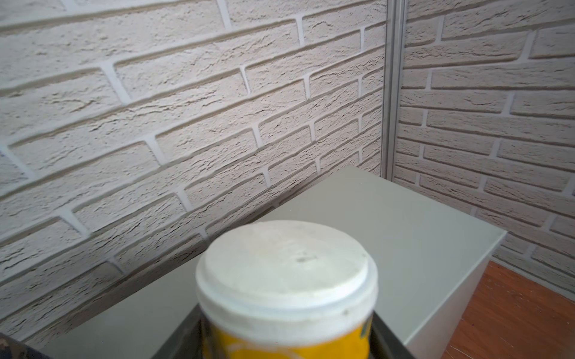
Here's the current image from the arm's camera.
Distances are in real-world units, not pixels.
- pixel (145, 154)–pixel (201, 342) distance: 31.5 cm
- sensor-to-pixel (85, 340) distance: 21.5 cm
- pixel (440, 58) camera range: 46.1 cm
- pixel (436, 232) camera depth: 21.9 cm
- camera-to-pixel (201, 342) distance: 7.4 cm
